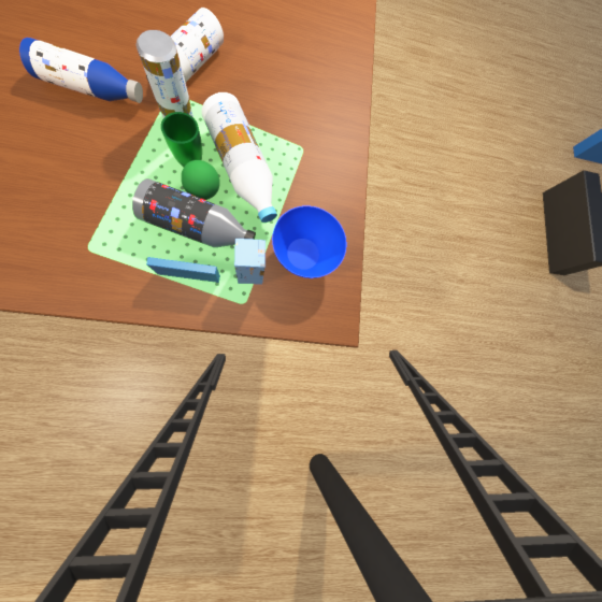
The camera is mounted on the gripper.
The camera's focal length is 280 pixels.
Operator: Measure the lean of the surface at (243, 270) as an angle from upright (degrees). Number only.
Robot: 1
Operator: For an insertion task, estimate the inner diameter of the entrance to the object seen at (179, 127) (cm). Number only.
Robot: 4.9
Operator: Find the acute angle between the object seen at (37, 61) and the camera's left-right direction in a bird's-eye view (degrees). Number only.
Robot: 12
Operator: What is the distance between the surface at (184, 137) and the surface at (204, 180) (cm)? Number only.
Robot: 10.9
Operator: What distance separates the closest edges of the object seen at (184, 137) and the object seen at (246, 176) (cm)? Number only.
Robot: 2.0
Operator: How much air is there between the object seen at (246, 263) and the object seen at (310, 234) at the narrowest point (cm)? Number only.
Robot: 1.5
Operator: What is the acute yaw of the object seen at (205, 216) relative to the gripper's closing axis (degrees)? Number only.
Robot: 20
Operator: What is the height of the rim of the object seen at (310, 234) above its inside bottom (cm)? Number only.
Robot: 6.1
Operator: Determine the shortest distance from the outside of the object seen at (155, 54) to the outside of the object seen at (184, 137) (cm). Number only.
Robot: 2.7
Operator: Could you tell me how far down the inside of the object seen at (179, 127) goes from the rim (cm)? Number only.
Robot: 7.1
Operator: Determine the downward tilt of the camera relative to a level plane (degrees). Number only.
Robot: 76
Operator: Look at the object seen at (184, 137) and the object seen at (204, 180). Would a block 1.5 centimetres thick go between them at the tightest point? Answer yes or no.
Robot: No.
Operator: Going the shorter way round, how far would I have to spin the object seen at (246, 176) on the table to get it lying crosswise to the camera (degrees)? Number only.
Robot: 66
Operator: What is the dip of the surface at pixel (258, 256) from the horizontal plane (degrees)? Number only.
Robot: 1
